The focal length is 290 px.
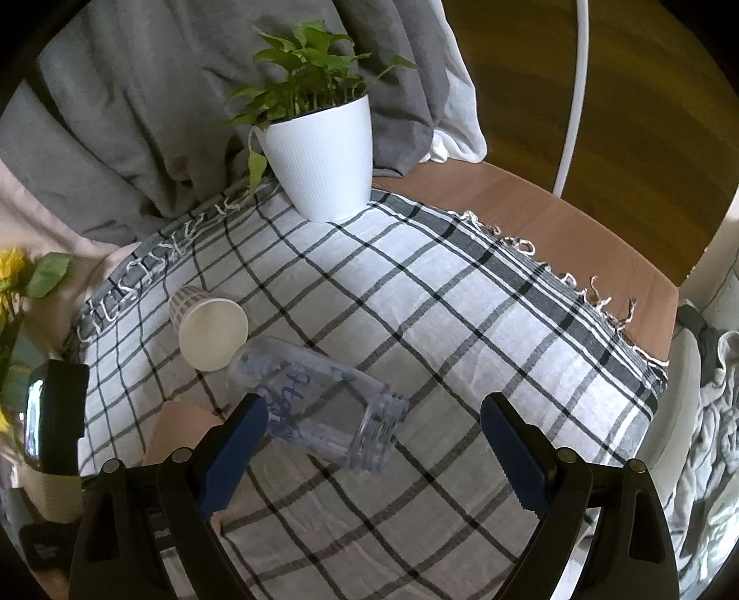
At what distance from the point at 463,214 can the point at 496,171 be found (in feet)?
0.574

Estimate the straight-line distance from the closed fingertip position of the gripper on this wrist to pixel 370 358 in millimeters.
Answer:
109

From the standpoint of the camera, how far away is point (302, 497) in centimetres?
17.9

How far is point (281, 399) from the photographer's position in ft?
0.524

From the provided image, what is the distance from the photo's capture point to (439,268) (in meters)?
0.283

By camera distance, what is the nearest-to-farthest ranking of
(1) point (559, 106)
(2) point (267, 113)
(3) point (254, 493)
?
1. (3) point (254, 493)
2. (2) point (267, 113)
3. (1) point (559, 106)

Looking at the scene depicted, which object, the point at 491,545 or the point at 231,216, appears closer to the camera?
the point at 491,545

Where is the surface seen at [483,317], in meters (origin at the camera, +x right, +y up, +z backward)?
(0.100, 0.000, -0.244)

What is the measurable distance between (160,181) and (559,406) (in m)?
0.553

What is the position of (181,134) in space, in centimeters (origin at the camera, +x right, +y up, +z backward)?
(-25.0, 23.9, -24.8)

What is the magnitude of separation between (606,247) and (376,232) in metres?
0.317

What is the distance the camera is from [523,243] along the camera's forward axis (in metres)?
0.292

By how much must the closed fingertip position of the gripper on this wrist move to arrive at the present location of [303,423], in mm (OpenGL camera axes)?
(-42, -26, -25)

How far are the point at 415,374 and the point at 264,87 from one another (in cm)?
31.3

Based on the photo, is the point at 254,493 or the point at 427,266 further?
the point at 427,266

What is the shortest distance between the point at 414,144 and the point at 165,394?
1.547 feet

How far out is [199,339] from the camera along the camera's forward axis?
21.9 centimetres

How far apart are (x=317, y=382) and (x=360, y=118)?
0.272 m

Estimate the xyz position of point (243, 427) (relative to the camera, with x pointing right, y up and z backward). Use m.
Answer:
(-0.046, -0.039, -0.087)

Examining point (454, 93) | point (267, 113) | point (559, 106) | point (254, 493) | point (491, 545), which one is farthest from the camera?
point (454, 93)

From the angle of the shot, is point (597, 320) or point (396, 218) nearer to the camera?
point (597, 320)

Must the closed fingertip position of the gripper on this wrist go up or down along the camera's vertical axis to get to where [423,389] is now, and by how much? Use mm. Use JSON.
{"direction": "down", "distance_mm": 21}

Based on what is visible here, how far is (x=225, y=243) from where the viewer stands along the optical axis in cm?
36.8

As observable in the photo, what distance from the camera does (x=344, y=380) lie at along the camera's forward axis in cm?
16.8

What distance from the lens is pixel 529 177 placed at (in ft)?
1.215

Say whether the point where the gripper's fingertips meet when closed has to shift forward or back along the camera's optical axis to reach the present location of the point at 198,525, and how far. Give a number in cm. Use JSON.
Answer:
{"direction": "back", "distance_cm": 8.7}

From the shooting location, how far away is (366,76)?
301 millimetres
